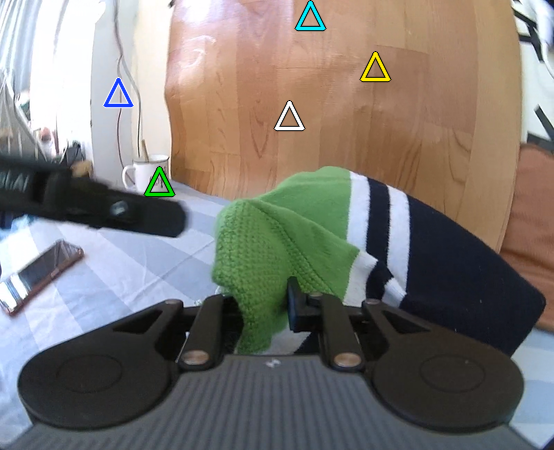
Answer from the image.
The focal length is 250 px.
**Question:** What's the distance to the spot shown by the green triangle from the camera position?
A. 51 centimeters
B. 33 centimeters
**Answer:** A.

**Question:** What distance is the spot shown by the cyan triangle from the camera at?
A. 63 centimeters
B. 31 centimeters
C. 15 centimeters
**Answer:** B.

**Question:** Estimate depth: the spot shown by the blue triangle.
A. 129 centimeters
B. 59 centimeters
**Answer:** B.

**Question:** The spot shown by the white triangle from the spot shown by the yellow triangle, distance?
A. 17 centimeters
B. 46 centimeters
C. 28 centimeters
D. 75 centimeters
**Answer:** A.

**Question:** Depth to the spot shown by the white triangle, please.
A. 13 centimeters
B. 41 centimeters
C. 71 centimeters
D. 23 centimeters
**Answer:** B.

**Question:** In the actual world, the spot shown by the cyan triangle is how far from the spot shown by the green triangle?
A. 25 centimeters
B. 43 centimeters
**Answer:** B.

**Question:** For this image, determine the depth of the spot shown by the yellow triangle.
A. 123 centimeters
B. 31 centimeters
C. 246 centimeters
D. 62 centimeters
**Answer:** B.

